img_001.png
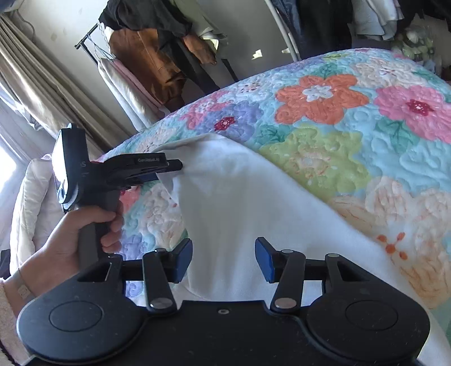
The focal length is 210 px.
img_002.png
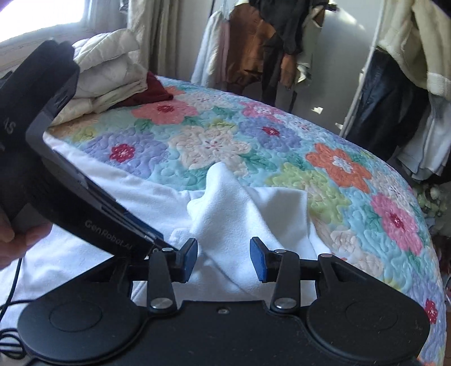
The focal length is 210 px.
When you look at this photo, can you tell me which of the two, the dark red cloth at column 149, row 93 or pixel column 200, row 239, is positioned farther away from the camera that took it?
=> the dark red cloth at column 149, row 93
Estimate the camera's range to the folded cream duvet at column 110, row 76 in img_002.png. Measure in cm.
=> around 37.6cm
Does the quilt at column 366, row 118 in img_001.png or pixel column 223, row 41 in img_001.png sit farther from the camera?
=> pixel column 223, row 41 in img_001.png
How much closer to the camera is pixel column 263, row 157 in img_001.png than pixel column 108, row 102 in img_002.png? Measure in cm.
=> 15.2cm
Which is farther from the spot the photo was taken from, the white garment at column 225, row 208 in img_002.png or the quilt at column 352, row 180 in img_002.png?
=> the quilt
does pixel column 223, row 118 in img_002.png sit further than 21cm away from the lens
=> yes
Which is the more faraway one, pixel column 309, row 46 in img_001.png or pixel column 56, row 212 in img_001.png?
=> pixel column 309, row 46 in img_001.png
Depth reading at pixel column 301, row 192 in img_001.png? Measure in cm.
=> around 20.5cm
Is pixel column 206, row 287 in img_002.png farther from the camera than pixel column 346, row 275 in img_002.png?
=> yes
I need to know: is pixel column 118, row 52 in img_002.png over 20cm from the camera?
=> yes
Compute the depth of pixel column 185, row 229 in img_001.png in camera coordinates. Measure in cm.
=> around 26.5cm
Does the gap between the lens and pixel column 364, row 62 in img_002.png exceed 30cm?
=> yes
